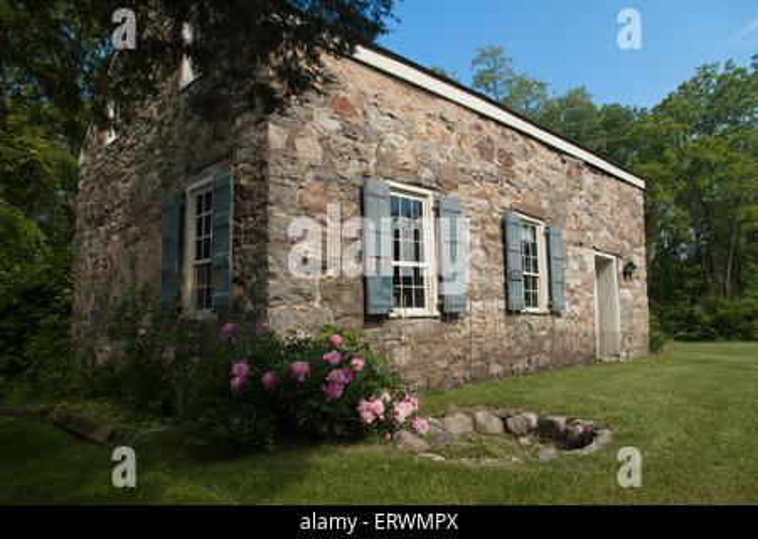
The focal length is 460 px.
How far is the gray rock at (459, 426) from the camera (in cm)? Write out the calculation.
Edges: (443, 424), (473, 424)
Physical span ≈ 31.2 cm
Span in the image = 473 - 443 = 30 px
Distance = focal length × physical span / span in the image = 460 × 31.2 / 30 = 478.4 cm
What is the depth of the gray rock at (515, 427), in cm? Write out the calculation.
Edges: (504, 424), (527, 424)
Physical span ≈ 24.0 cm
Span in the image = 527 - 504 = 23 px
Distance = focal length × physical span / span in the image = 460 × 24.0 / 23 = 480.0 cm
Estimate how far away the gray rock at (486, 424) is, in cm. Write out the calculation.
Edges: (473, 423), (503, 423)
Physical span ≈ 31.4 cm
Span in the image = 503 - 473 = 30 px
Distance = focal length × physical span / span in the image = 460 × 31.4 / 30 = 481.5 cm
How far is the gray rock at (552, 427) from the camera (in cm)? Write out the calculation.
Edges: (541, 427), (566, 427)
Physical span ≈ 24.2 cm
Span in the image = 566 - 541 = 25 px
Distance = focal length × physical span / span in the image = 460 × 24.2 / 25 = 445.3 cm
